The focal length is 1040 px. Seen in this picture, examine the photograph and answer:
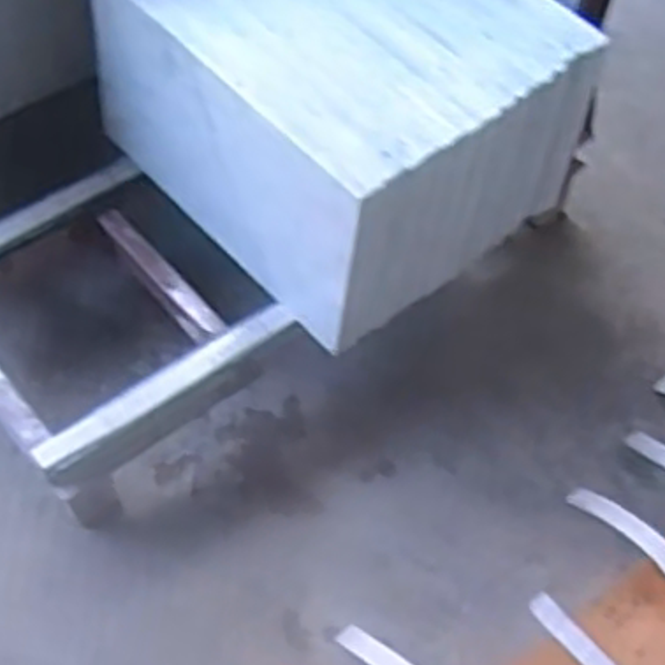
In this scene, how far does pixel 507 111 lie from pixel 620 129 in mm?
816

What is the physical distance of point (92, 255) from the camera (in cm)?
183.3

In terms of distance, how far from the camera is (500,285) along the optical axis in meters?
1.919

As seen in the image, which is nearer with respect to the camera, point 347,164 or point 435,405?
point 347,164

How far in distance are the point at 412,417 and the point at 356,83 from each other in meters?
0.554

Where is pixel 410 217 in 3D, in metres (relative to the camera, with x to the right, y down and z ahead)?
(0.111, -0.159, 1.502)

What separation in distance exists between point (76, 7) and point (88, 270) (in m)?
0.440

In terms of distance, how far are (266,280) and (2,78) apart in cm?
61.2

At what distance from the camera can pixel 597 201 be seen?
2.072m

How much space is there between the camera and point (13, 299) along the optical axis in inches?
70.42

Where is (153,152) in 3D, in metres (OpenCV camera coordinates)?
(-0.292, -0.290, 1.769)

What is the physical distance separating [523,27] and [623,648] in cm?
90.0

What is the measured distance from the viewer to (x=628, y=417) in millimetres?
1753

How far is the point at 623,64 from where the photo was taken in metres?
2.563

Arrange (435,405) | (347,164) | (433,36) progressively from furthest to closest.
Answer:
(435,405) → (433,36) → (347,164)

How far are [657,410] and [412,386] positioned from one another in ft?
1.386

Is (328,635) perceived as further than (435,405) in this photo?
No

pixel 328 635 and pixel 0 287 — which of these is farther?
pixel 0 287

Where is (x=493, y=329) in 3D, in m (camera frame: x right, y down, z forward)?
(0.287, -0.002, 1.866)

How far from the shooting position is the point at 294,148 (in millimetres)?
1443

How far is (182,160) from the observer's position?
1.722 meters

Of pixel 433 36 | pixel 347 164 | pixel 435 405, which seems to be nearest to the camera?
pixel 347 164

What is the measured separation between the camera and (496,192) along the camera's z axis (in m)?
1.617
